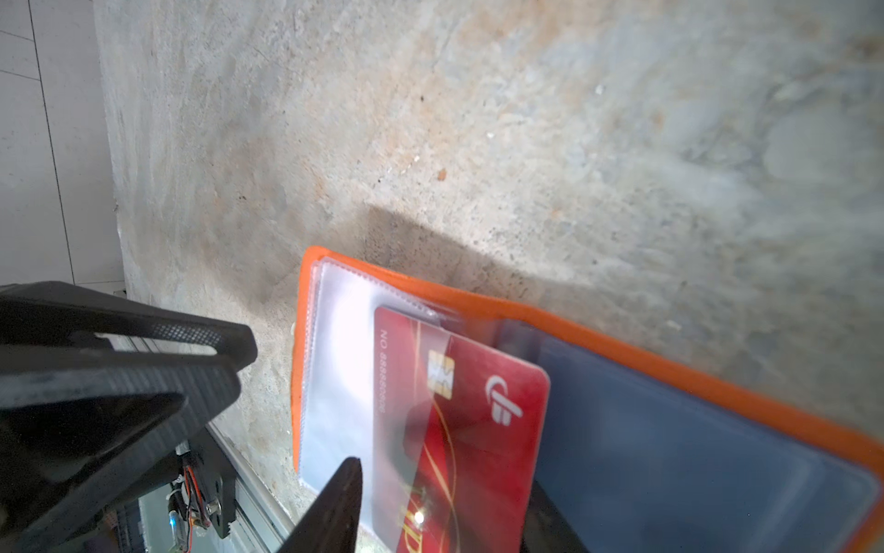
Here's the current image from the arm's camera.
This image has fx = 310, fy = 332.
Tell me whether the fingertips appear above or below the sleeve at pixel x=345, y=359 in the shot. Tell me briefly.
In the shot, the fingertips are below the sleeve at pixel x=345, y=359.
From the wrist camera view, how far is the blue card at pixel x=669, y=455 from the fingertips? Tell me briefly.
I estimate 6.4 cm.
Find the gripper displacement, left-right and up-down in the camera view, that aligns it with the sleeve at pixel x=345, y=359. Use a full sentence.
Move the gripper 2.6 cm to the left and 2.3 cm up.
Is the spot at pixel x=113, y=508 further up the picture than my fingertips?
No.
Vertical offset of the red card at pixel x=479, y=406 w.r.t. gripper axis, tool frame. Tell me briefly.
Nudge it 3.2 cm up.
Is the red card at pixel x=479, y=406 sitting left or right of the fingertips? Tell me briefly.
Right, judging by the image.
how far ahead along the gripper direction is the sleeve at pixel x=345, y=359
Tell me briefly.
2.3 cm forward.
